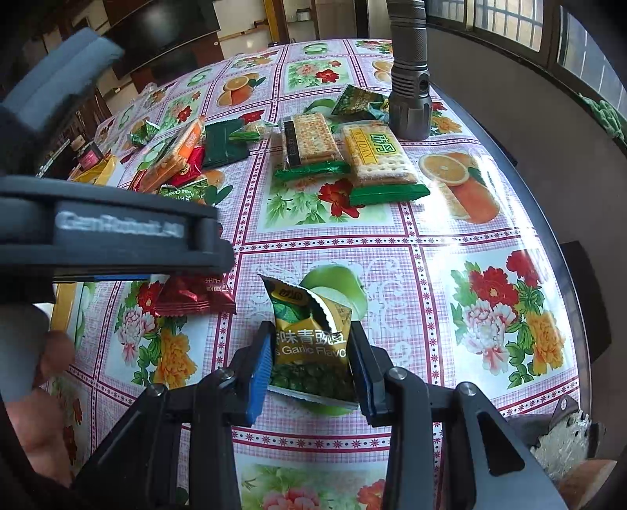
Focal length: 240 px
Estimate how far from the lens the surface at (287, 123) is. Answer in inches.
I'd say 8.2 in.

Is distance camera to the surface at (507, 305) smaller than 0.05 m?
nope

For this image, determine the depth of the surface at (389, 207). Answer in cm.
It's roughly 16.5 cm from the lens.

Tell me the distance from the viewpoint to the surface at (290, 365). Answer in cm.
About 10.1 cm.

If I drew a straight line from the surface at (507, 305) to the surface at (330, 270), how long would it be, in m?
Somewhere around 0.118 m.

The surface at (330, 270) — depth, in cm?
Its depth is about 14.5 cm.

